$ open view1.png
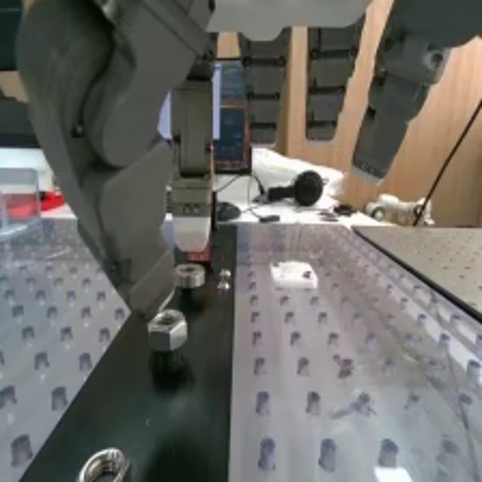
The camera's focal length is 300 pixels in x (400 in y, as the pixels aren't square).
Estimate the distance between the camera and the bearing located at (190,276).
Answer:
208 millimetres
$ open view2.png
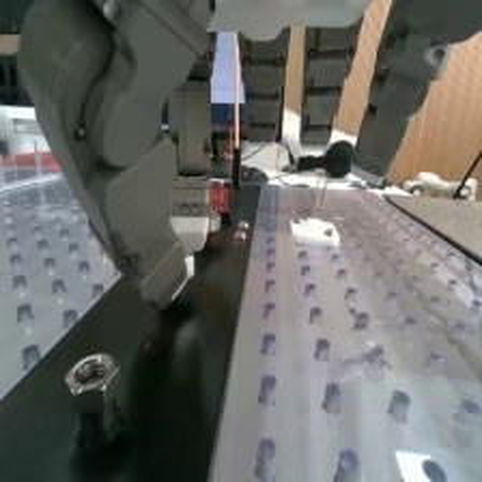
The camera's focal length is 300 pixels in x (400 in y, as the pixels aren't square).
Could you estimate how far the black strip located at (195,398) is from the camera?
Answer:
99 millimetres
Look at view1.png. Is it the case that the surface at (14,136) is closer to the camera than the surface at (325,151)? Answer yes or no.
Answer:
Yes
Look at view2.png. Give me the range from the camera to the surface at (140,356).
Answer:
115 millimetres
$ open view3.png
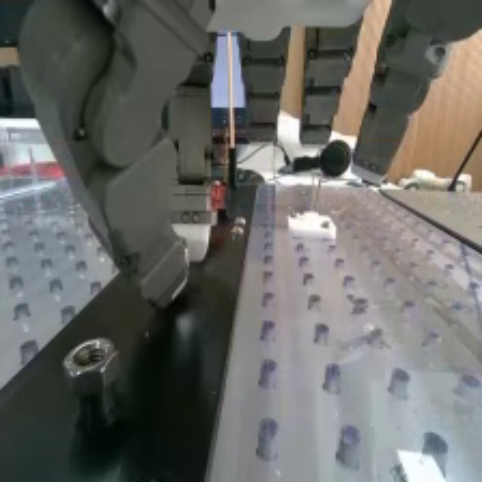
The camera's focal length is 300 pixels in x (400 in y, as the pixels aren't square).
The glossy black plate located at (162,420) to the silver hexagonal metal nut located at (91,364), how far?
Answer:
24 millimetres
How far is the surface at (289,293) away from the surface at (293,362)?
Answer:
50 millimetres
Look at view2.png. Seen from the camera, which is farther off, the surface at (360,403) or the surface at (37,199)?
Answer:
The surface at (37,199)
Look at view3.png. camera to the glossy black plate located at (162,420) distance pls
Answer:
86 millimetres
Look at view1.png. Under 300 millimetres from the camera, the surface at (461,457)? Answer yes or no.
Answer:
Yes
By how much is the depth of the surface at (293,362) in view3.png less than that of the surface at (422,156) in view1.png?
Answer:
2633 millimetres
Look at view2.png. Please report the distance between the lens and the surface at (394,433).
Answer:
97 millimetres
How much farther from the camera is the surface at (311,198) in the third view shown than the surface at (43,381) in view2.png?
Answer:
275 millimetres
